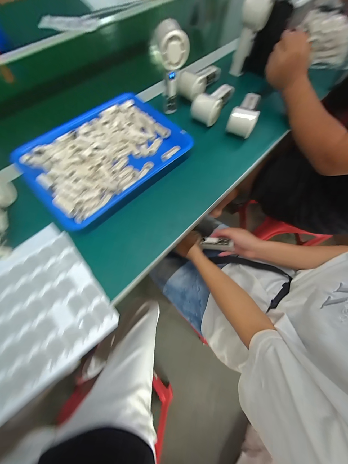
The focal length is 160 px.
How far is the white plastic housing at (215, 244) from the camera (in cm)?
48.2
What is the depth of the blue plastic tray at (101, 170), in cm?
36.8
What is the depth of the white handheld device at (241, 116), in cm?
43.0
